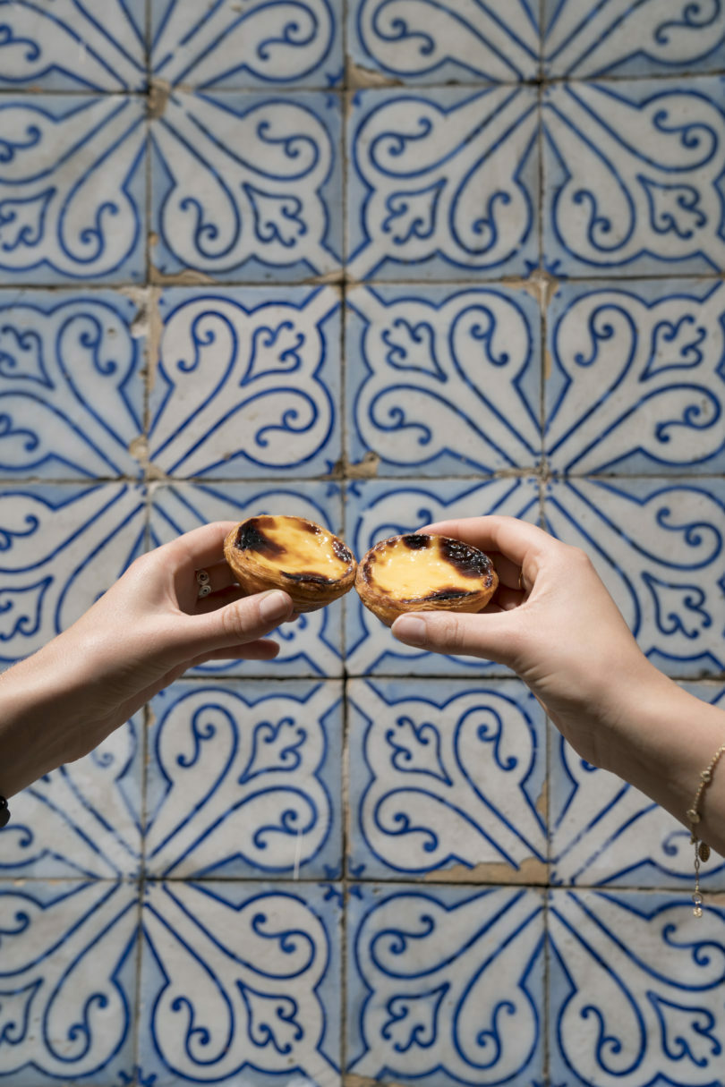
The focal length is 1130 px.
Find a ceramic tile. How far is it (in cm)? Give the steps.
Location: (446, 779)
Edge pixels: (379, 679), (513, 881)
Span in the image = sqrt((513 - 379)^2 + (881 - 679)^2) = 242 px
Real span ≈ 16.3 cm
Distance from the camera = focal length * real span / span in the image = 1130 * 16.3 / 242 = 76.1 cm
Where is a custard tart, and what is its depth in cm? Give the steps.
Location: (424, 576)
Edge pixels: (355, 577), (496, 575)
Span in the image = sqrt((496 - 355)^2 + (577 - 575)^2) = 141 px
Real span ≈ 7.5 cm
Distance from the camera = focal length * real span / span in the image = 1130 * 7.5 / 141 = 60.1 cm
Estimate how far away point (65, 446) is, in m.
0.790
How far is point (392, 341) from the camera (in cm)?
77.6
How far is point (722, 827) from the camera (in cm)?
54.0
